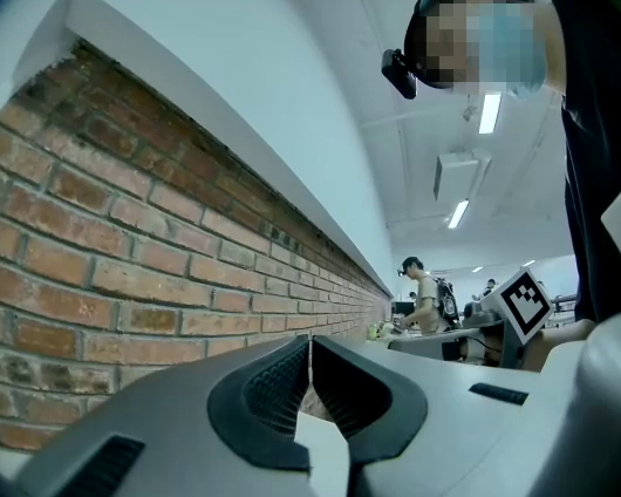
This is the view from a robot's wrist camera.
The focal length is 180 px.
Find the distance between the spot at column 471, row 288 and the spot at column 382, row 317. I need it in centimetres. 364
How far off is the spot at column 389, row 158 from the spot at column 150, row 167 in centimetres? 283
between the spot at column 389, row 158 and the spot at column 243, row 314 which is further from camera spot at column 389, row 158
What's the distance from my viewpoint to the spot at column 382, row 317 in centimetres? 297
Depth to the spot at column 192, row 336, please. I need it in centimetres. 31
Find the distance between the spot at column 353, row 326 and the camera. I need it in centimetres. 132
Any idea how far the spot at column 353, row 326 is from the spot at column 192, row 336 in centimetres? 125
